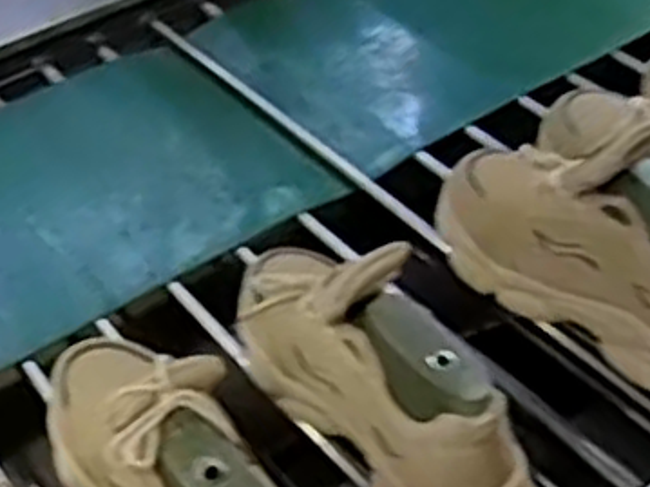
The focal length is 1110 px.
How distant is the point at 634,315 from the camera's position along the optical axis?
2.695 feet

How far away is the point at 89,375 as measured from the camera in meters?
0.778

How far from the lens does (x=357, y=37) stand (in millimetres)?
1288

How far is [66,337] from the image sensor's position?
91.9 centimetres

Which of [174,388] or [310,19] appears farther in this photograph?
[310,19]

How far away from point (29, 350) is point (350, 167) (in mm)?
348

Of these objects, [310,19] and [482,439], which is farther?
[310,19]

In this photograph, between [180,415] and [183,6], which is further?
[183,6]

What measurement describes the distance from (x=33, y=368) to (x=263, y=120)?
0.377 metres

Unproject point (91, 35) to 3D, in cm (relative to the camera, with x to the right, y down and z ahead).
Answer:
(-26.7, -23.8, 126.2)

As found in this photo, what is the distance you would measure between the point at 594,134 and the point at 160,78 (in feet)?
1.570

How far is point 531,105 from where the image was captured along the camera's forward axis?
1.131 m

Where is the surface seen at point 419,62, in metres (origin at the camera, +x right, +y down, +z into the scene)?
(0.105, -0.202, 1.246)

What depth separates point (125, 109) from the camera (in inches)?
45.64

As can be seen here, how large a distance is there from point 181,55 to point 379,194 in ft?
1.127

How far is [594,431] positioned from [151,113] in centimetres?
57.4

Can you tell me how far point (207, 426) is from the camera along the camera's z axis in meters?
0.655

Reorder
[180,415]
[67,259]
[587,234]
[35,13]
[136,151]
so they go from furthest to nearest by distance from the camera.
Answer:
[35,13] > [136,151] > [67,259] > [587,234] > [180,415]

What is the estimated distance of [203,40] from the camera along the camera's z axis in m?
1.257

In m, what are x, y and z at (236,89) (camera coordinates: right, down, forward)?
(-0.094, -0.163, 1.171)

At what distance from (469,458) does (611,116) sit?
1.308 feet

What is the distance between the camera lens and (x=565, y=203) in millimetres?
851

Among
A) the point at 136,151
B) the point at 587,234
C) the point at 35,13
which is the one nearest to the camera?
the point at 587,234
